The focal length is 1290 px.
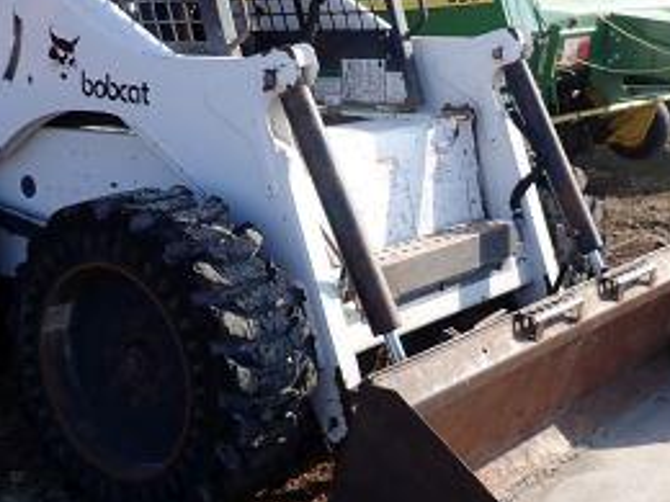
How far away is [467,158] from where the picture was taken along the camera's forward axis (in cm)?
410

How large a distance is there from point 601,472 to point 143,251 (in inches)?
54.2

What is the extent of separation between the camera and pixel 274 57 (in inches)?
130

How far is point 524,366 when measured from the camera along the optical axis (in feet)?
10.9

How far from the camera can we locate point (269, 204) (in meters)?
3.38

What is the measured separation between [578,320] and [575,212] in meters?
0.61

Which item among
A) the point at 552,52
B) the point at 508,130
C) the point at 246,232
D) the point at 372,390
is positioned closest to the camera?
the point at 372,390

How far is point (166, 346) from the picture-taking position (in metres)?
3.40

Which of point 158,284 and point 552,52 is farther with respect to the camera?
point 552,52

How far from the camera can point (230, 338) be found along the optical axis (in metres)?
3.11

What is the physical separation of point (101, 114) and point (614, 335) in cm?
164

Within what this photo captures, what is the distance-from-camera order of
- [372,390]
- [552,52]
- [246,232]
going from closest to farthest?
[372,390]
[246,232]
[552,52]

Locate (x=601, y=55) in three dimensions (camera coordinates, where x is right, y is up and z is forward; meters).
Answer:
(1.38, 1.02, 6.69)

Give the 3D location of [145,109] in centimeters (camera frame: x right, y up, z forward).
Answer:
(-52, 39, 357)

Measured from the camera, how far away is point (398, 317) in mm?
3287

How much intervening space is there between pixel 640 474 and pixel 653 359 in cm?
63

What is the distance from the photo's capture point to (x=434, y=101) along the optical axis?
429 centimetres

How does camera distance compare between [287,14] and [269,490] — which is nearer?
[269,490]

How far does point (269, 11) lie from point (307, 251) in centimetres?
166

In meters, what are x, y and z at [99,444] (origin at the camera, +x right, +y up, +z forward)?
(-0.66, -0.54, 3.63)

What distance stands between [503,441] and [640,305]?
59 centimetres

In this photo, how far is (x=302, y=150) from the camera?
335 centimetres

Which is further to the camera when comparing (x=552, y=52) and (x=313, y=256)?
(x=552, y=52)
